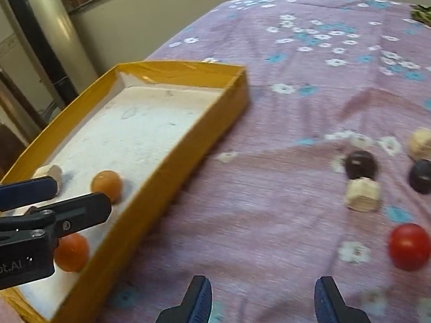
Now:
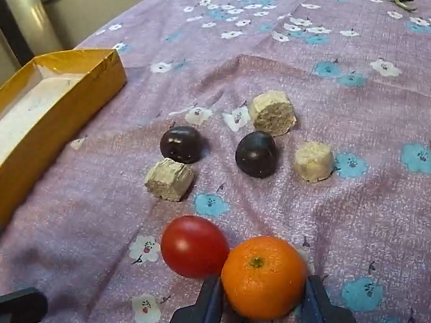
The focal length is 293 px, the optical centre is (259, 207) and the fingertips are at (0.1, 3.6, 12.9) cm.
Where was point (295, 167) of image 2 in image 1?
out of view
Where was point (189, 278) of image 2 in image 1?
[408, 271]
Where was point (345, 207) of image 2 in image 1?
out of view
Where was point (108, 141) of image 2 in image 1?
[271, 157]
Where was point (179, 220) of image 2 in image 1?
[404, 227]
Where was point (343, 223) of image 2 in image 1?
out of view
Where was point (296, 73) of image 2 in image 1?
[416, 108]
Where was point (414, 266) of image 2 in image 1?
out of view
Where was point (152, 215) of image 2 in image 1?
[350, 224]
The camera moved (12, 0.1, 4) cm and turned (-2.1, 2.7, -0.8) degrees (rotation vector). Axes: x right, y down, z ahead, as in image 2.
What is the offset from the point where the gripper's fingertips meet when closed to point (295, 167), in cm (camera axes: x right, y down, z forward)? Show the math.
Same point in image 1: out of view, so can't triangulate
Estimated depth ≈ 16.2 cm
Right of the camera = (x - centre x) * depth / focal length = (295 - 259) * 16.2 / 293 = 2.0 cm
Down from the camera = (y - centre y) * depth / focal length = (167 - 207) * 16.2 / 293 = -2.2 cm
From the fingertips = (right, down, depth) - fingertips = (2.0, -2.2, 16.2) - (0.1, 3.6, 12.9) = (1.9, -5.8, 3.3) cm
Is that point where the fingertips would close? no
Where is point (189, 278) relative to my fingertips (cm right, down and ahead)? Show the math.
Same point in image 1: (408, 271)
Lens distortion: too large to triangulate
Estimated depth ≈ 13.1 cm
Right of the camera = (x - centre x) * depth / focal length = (189 - 259) * 13.1 / 293 = -3.1 cm
Down from the camera = (y - centre y) * depth / focal length = (278 - 207) * 13.1 / 293 = 3.2 cm
From the fingertips = (right, down, depth) - fingertips = (-3.1, 3.2, 13.1) - (0.1, 3.6, 12.9) = (-3.2, -0.4, 0.2) cm
Is that point where the fingertips would close? maybe
